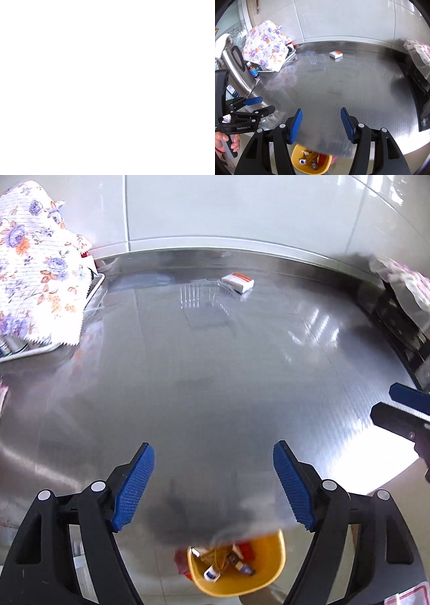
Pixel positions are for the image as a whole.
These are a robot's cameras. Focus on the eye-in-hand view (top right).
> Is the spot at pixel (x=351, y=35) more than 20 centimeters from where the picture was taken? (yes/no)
Yes
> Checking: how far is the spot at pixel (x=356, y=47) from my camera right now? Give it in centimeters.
42.3 centimeters
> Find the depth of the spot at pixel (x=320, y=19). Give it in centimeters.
35.3 centimeters
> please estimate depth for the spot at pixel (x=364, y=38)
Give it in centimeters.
36.9 centimeters
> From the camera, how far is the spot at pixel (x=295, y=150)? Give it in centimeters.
37.4 centimeters
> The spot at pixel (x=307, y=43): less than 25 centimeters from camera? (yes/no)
No
